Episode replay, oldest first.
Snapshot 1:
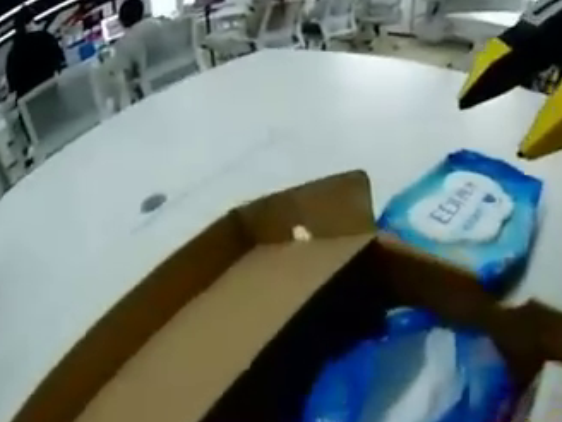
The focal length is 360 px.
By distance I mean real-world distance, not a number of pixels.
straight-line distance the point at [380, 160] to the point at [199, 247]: 25.3 centimetres
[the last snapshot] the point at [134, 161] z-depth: 60.0 centimetres
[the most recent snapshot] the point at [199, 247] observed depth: 30.2 centimetres
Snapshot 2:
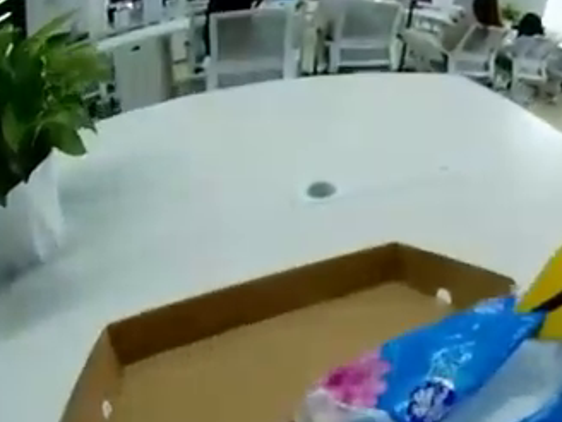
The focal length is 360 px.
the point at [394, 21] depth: 223.6 centimetres
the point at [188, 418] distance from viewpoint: 20.7 centimetres
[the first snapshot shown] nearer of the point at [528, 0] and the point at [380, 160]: the point at [380, 160]
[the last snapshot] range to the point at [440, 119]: 74.0 centimetres
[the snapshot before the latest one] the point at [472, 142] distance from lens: 44.5 centimetres
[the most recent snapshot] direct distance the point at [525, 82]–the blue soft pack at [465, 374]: 395.2 centimetres
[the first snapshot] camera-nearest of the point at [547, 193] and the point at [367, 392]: the point at [367, 392]
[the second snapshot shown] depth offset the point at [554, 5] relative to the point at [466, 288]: 313.3 centimetres
